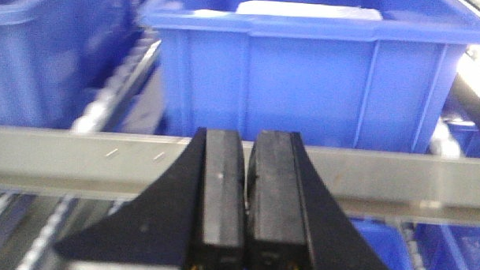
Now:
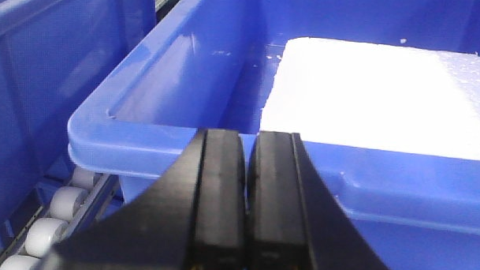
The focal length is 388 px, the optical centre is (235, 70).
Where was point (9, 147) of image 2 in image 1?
[78, 56]
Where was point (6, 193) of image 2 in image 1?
[77, 83]
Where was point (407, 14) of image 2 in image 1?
out of view
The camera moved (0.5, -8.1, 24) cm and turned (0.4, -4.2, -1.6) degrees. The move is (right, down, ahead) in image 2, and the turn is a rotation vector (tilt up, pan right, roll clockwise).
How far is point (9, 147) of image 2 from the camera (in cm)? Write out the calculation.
Match in image 1: (78, 56)
Lens distortion: small
With the camera's turn undone = (78, 56) rotated by (-0.4, 4.2, 1.6) degrees = (111, 55)
Parallax in x = 111 − 9 = 102 px
Pixels from centre = 111 − 235 = -124 px
Depth = (focal length × move right − pixels from centre × move ahead) / parallax = (388 × 0.5 − (-124) × 24) / 102 = (194 − (-2976)) / 102 = 3170 / 102 = 31.1 cm
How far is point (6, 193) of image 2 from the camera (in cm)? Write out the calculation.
Match in image 1: (77, 83)
Lens distortion: small
With the camera's turn undone = (77, 83) rotated by (-0.4, 4.2, 1.6) degrees = (109, 81)
Parallax in y = 81 − 193 = -112 px
Pixels from centre = 81 − 70 = 11 px
Depth = (focal length × move down − pixels from centre × move ahead) / parallax = (388 × (-8.1) − 11 × 24) / (-112) = (-3142.8 − 264) / (-112) = -3406.8 / (-112) = 30.4 cm
